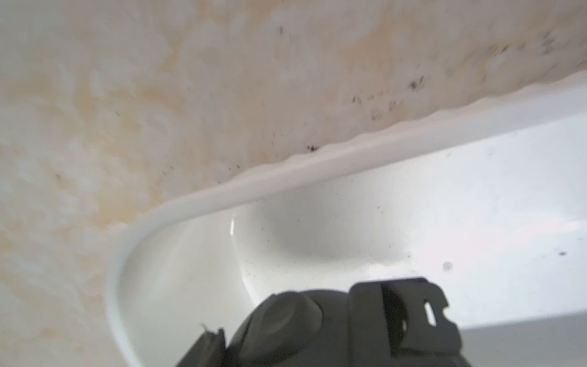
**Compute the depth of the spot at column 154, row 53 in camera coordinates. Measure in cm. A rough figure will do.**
14 centimetres

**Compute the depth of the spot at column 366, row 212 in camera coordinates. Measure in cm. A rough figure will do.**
14 centimetres

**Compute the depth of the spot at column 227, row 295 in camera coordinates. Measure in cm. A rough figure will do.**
16 centimetres

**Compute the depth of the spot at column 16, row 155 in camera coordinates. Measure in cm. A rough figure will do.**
18 centimetres

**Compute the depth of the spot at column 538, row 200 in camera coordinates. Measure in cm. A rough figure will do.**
12 centimetres

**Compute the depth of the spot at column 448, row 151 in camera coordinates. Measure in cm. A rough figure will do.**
12 centimetres

